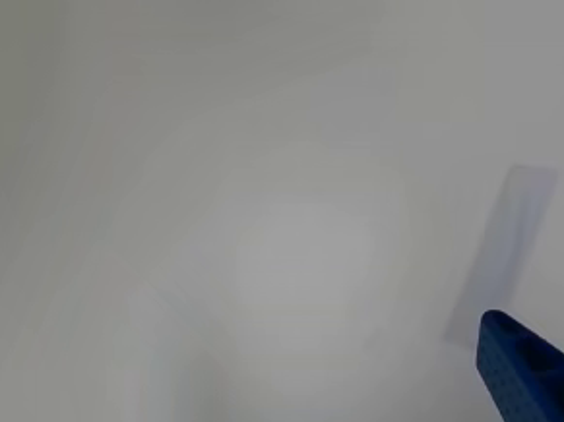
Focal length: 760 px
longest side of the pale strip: 3 inches
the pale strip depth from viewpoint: 12 inches
